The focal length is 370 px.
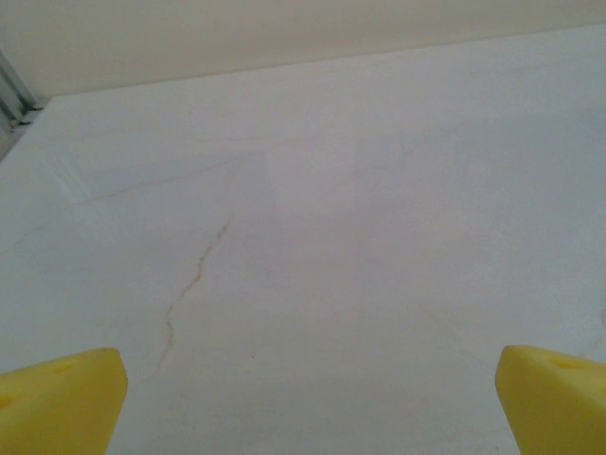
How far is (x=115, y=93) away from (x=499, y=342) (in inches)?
17.07

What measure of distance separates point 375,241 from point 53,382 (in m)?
0.180

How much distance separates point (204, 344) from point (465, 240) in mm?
158

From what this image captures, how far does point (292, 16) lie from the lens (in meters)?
0.393

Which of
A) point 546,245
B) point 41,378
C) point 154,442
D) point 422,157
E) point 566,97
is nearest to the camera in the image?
point 41,378

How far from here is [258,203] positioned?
26.2 cm

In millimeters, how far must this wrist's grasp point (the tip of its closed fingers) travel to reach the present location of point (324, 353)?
93

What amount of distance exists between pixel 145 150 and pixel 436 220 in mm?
250

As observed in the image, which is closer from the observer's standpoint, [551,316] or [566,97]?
[551,316]

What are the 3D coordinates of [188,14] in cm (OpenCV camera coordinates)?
(-12.0, -22.2, 38.6)

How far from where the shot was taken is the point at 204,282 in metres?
0.220

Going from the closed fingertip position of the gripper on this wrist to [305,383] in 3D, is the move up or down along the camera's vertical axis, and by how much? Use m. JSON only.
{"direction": "down", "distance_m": 0.038}

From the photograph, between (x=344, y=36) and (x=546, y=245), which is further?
(x=344, y=36)

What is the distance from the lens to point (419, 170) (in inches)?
10.43

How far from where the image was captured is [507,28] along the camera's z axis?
41.0 centimetres

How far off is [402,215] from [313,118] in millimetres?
139

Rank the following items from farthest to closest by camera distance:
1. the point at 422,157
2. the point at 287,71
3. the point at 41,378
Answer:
the point at 287,71 > the point at 422,157 > the point at 41,378

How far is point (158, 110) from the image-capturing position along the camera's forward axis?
37.2 centimetres

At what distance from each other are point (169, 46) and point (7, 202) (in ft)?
0.750

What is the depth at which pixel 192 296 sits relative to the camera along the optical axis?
215 millimetres

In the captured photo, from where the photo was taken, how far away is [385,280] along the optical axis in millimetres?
206

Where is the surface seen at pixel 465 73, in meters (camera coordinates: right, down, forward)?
(0.155, -0.146, 0.353)

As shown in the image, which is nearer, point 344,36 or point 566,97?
point 566,97

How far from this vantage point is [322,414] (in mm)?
162

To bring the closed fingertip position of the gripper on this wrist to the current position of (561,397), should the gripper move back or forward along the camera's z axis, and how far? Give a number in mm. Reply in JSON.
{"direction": "back", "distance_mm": 23}

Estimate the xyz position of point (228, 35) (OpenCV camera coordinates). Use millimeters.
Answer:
(-82, -208, 403)

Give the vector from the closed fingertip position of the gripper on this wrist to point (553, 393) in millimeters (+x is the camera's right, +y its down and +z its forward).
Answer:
(48, -2, -21)
